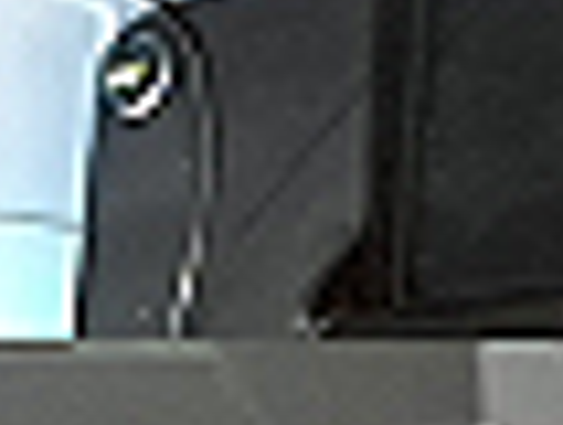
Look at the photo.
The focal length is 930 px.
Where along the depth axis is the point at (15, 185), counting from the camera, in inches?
approx. 29.1in
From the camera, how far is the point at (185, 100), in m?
approx. 0.617m
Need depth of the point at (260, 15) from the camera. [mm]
approx. 596mm
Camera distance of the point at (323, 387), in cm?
approx. 20.5cm
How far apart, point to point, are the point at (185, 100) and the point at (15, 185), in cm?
approx. 18.6cm
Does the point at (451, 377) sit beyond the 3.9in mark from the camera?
yes
